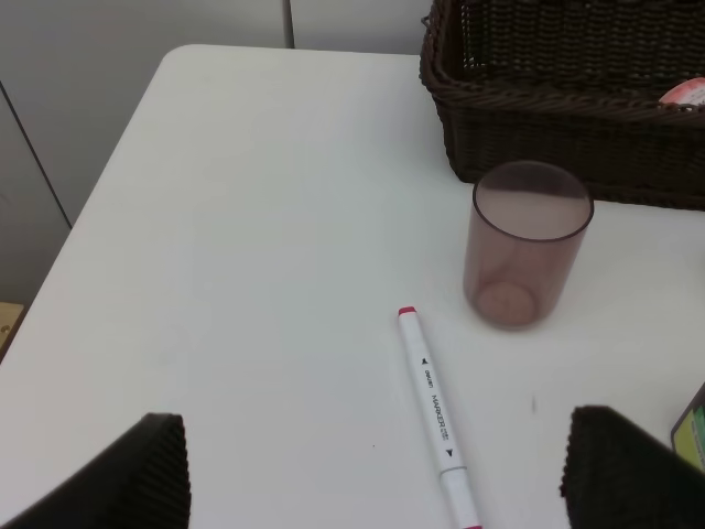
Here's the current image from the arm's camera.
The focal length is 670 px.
- width of the cup at (528, 246) (m): 0.058
- real length of the cup at (528, 246) (m): 0.099
- range the marker at (437, 413) to the cup at (528, 246) (m): 0.101
- depth to the cup at (528, 246) (m): 0.343
